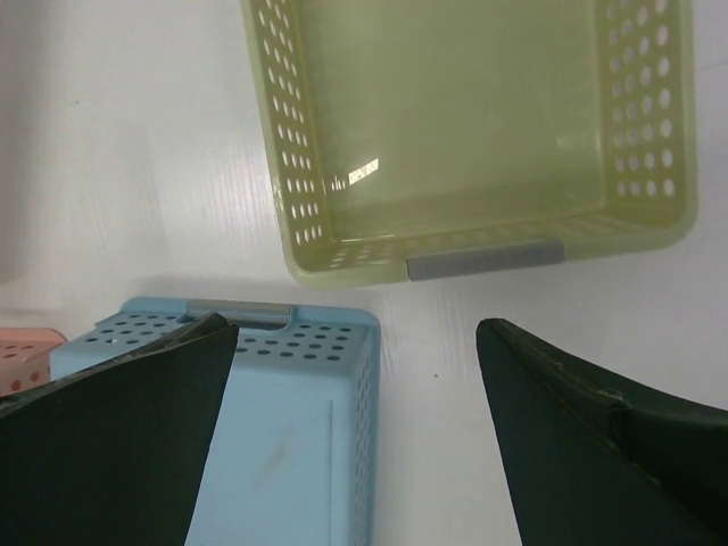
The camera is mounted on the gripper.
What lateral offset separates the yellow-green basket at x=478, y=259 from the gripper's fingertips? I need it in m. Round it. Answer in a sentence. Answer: Measured sideways from the fingers, the position of the yellow-green basket at x=478, y=259 is 0.06 m right.
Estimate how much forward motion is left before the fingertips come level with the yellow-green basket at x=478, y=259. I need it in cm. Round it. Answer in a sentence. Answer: The fingertips would draw level with the yellow-green basket at x=478, y=259 after a forward move of 7 cm.
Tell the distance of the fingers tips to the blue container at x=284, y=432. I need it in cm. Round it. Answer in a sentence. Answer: The blue container at x=284, y=432 sits 14 cm from the gripper's fingertips.
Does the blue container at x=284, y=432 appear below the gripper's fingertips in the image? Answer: Yes.
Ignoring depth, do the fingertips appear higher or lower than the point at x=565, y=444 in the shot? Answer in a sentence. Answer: The fingertips are higher in the shot.
